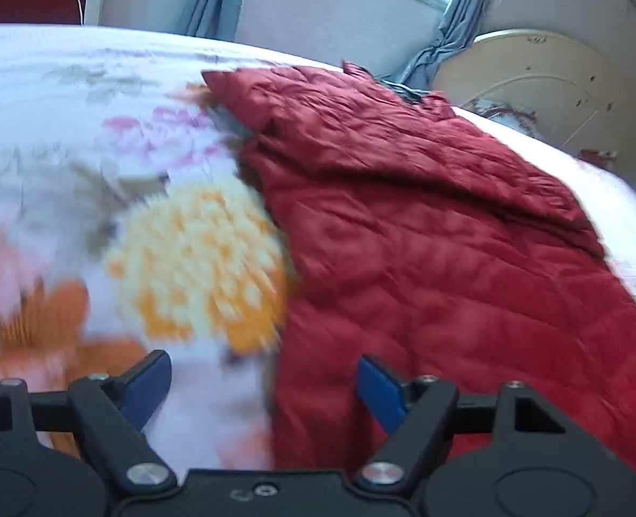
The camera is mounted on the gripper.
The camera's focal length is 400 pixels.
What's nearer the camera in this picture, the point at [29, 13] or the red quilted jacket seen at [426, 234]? the red quilted jacket seen at [426, 234]
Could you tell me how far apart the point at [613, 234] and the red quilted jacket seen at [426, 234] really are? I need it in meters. Just about 0.531 m.
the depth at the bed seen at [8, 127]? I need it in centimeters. Maybe 22.8 cm.
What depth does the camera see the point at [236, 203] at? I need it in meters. The depth is 0.257 m.
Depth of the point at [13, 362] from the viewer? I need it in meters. 0.128 m.
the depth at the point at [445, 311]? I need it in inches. Estimated at 9.2 in.
